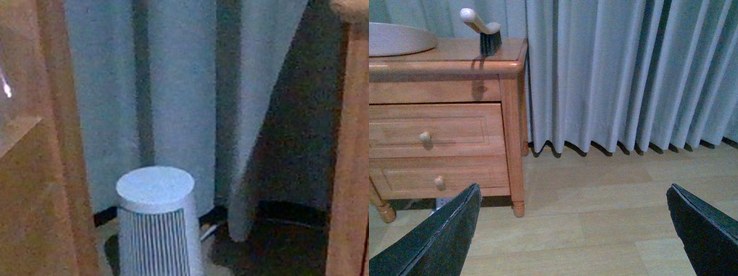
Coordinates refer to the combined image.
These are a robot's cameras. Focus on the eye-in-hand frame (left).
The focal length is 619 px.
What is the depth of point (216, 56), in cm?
90.9
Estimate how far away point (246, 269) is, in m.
1.002
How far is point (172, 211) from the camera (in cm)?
83.2
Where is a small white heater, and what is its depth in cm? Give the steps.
Location: (160, 239)
Edges: (120, 245), (199, 236)
Size in the image = sqrt((199 - 120)^2 + (245 - 236)^2) = 80 px
Physical size ≈ 11.3 cm
Depth = focal length * physical size / size in the image = 619 * 11.3 / 80 = 87.4 cm
